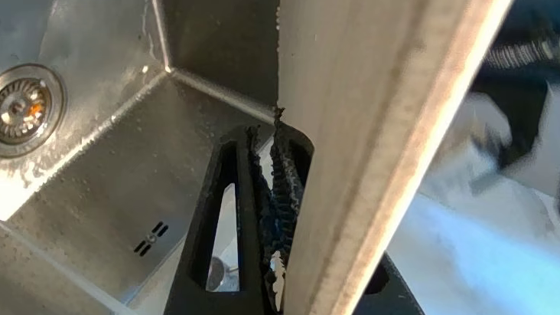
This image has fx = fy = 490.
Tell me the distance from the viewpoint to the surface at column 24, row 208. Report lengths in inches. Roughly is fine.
The surface at column 24, row 208 sits about 23 inches away.
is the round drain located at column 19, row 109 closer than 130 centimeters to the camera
Yes
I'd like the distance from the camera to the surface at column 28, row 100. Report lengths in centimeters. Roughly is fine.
Roughly 54 centimeters.
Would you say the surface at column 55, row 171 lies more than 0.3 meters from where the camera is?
Yes
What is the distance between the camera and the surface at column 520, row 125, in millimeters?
Estimated at 300 millimeters.
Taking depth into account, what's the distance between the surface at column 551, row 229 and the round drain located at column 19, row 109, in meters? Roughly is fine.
Around 0.72 meters.
